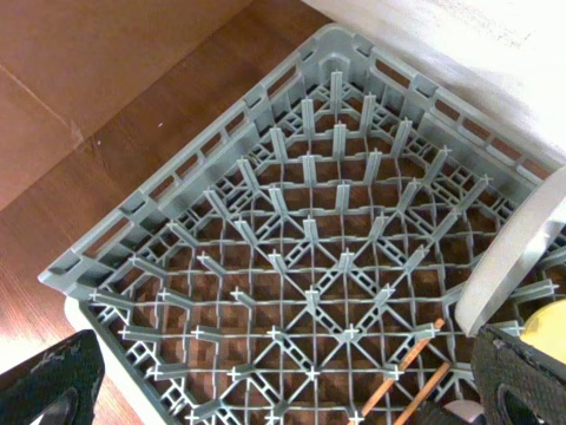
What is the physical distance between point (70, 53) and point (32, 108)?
0.086 m

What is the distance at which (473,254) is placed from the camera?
1.485ft

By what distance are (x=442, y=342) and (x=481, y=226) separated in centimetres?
15.2

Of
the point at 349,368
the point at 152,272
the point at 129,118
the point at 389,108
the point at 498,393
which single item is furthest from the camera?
the point at 129,118

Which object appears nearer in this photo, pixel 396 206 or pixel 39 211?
pixel 396 206

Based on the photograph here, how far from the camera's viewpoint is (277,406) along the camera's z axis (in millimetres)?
400

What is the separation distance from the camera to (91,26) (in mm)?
480

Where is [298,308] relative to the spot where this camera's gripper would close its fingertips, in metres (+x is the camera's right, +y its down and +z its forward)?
(0.018, 0.080, 0.360)

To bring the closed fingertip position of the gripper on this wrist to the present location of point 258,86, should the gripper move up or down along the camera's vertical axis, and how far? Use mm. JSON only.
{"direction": "up", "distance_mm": 186}

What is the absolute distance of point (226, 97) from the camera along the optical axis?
58.5 cm

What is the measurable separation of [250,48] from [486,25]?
343mm

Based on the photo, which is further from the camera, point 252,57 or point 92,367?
point 252,57

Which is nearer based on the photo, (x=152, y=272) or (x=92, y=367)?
(x=92, y=367)

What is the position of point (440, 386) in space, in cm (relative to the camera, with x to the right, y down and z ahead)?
(17.0, 18.8, 40.6)

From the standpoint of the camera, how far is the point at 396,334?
425 millimetres

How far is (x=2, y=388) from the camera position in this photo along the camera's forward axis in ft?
0.220

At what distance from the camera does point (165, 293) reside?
0.400 m

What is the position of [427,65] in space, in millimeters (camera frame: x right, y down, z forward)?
(207, -210, 541)

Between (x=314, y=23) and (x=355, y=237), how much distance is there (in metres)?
0.373

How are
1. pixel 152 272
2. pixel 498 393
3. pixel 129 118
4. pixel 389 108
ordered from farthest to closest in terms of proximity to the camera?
pixel 129 118, pixel 389 108, pixel 152 272, pixel 498 393

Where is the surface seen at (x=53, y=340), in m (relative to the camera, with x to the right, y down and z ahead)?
(-0.291, 0.162, 0.487)

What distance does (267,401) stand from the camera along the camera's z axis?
0.422 meters

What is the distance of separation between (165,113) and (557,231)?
536mm

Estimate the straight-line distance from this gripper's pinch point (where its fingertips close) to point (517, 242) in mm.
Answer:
251

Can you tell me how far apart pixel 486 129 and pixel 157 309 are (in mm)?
440

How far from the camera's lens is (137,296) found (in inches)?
19.17

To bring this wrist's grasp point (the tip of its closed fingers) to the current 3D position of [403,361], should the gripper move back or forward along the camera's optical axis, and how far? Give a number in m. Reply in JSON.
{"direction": "forward", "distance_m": 0.314}
